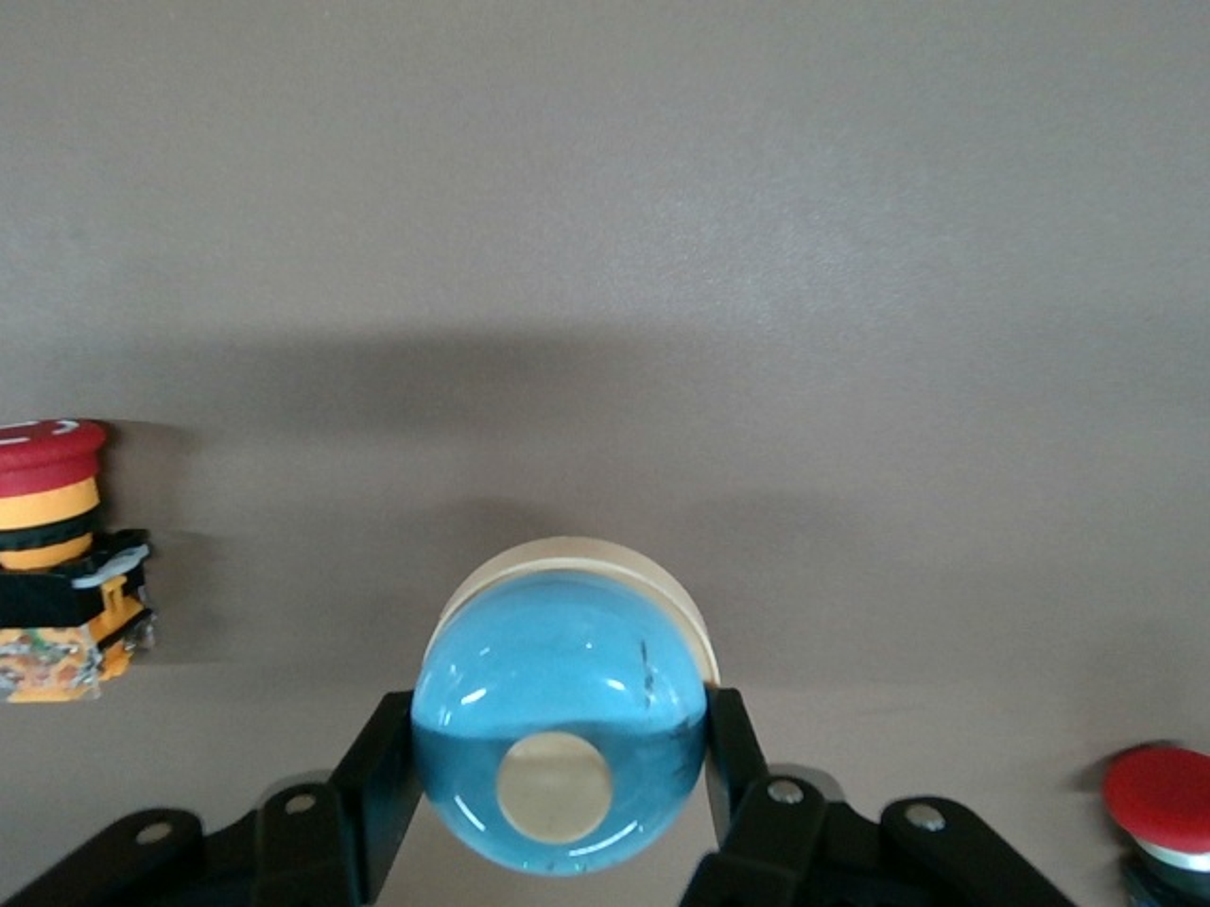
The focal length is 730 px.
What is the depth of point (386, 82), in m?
0.203
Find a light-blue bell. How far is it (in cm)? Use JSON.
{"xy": [570, 669], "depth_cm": 12.9}
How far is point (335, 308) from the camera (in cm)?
21.5
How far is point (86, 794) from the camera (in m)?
0.245
